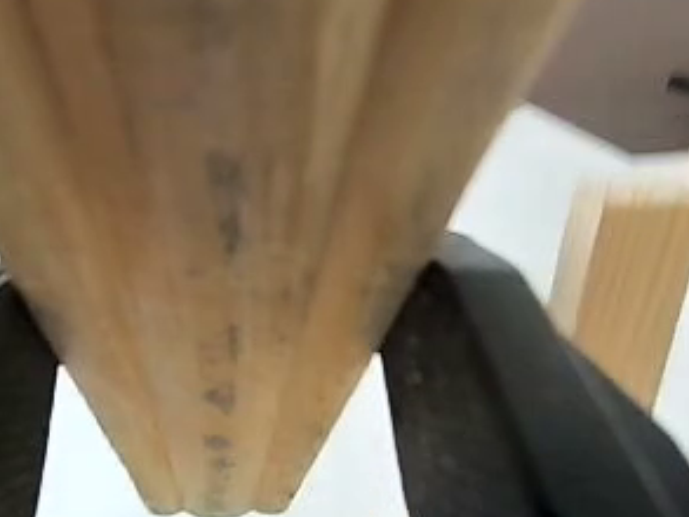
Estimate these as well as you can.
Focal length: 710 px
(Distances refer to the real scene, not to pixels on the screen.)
The spot at x=111, y=294 from the spot at x=67, y=231, distance?
1.0cm

Report the depth value at the spot at x=170, y=351.
7.9cm

What is the depth value of the spot at x=292, y=236?
6.5cm

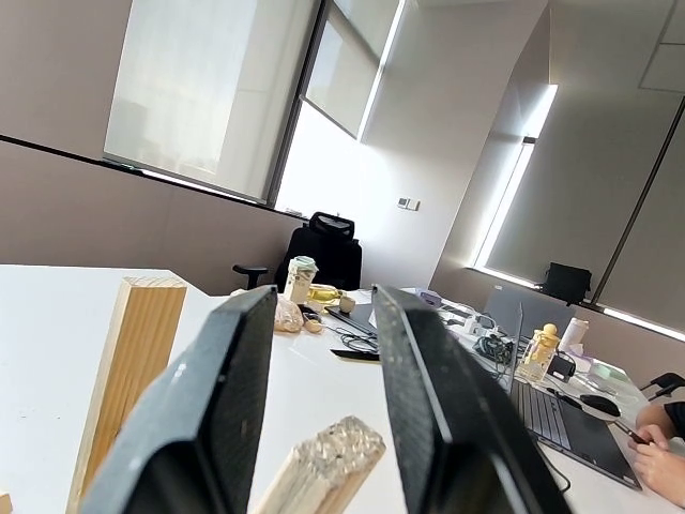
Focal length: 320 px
The spot at x=441, y=329 from the spot at x=39, y=410, distance?
45.3cm

Report the depth value at the spot at x=568, y=496.
48.3cm

What is the depth value of the spot at x=39, y=410?
34.3cm

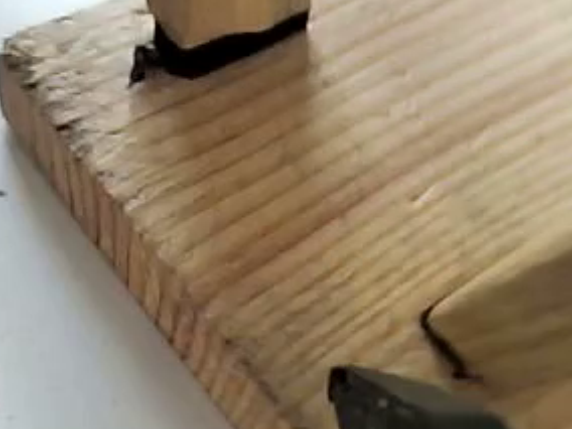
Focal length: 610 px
The spot at x=190, y=405 from the spot at x=156, y=325, distance?
2.0cm

Report the depth value at the spot at x=73, y=329.
12.6cm

What is the depth value of the spot at x=500, y=343?
11.2cm

